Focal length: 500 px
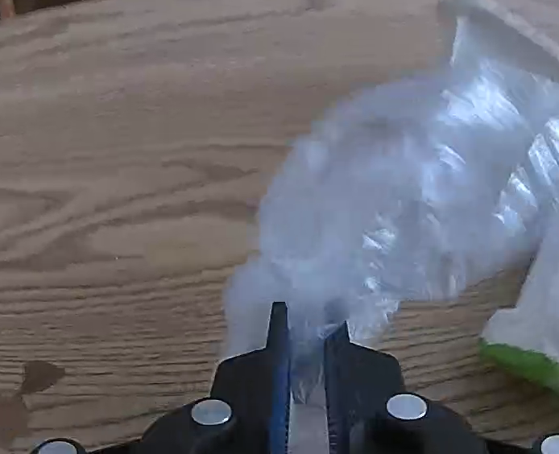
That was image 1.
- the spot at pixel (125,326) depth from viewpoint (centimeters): 18
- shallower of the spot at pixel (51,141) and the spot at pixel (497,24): spot at pixel (497,24)
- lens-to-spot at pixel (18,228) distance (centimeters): 21
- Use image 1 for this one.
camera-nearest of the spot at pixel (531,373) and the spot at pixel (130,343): spot at pixel (531,373)
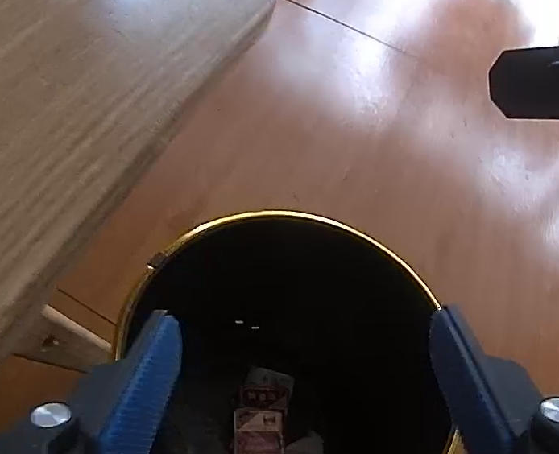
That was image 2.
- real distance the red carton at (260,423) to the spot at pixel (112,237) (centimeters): 31
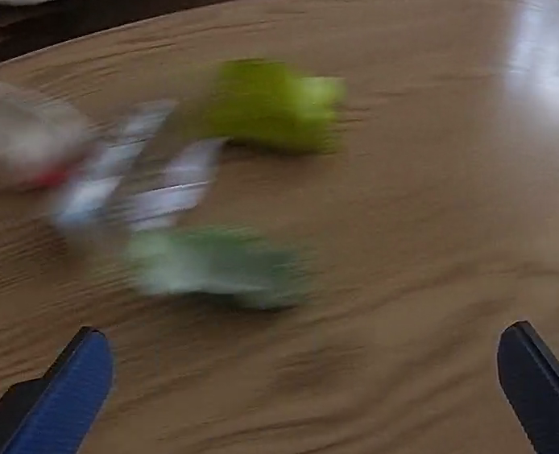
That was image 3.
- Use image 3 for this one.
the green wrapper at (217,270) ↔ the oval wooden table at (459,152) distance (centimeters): 19
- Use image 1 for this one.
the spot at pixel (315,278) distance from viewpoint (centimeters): 11
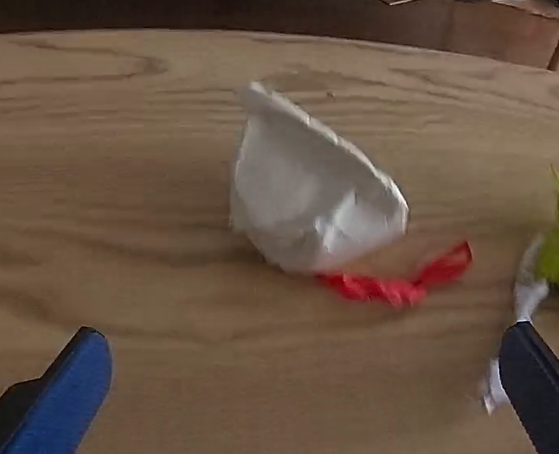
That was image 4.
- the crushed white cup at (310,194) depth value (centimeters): 19
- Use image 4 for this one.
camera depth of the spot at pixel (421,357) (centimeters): 20
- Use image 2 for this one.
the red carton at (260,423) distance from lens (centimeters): 50
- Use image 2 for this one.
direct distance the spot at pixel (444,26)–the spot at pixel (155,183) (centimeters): 92
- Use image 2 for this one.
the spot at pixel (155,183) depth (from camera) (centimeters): 70
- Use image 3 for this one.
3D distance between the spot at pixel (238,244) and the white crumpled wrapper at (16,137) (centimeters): 15
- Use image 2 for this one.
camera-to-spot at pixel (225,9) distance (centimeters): 21
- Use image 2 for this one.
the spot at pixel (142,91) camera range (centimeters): 17
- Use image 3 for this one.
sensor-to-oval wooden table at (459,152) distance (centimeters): 33
